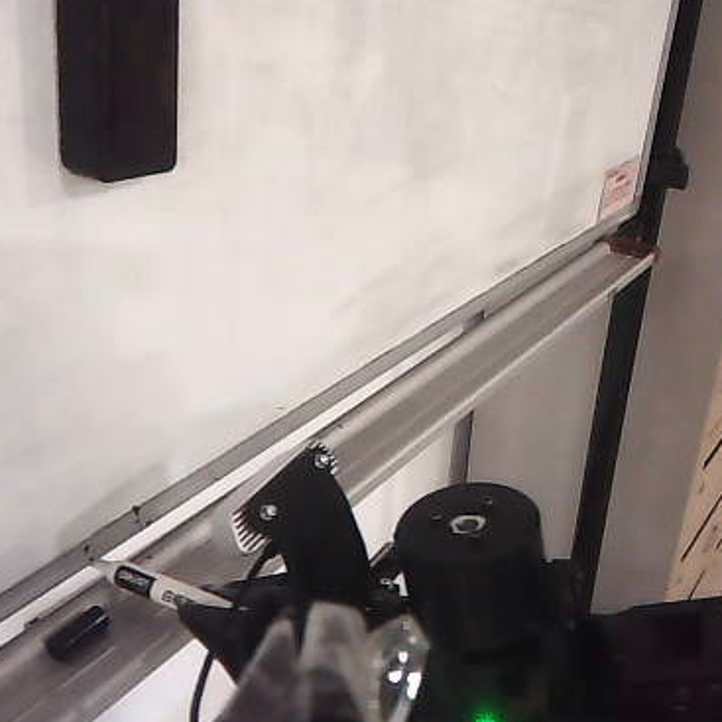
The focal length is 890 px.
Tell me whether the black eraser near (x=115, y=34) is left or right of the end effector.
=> left
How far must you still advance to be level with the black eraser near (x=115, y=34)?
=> ~33.8 cm
